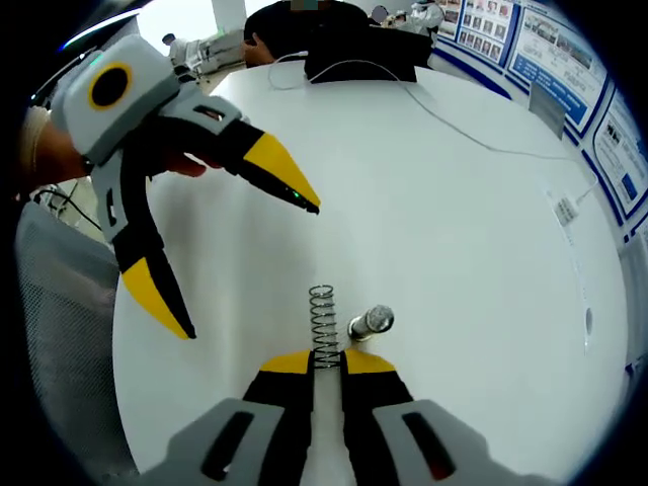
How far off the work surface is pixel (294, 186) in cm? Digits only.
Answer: 6.4
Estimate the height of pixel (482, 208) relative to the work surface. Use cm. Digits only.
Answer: 0.0
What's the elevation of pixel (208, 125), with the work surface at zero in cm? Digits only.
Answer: 9.0
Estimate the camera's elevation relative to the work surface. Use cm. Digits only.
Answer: 14.1
